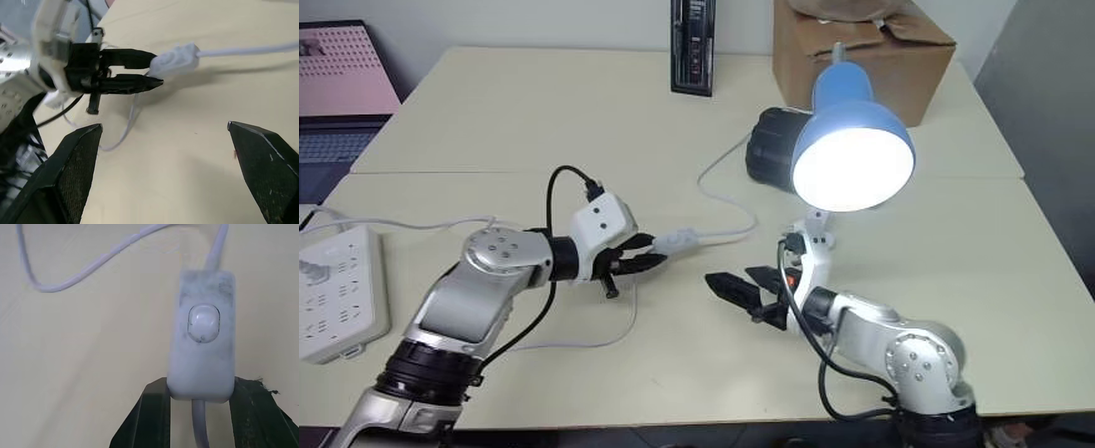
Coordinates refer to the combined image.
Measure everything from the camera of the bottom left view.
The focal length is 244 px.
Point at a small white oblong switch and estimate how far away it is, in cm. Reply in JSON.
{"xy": [201, 335], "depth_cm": 8.5}
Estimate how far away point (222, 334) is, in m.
0.085
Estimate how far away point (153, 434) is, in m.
0.066
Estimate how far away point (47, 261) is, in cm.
22.4
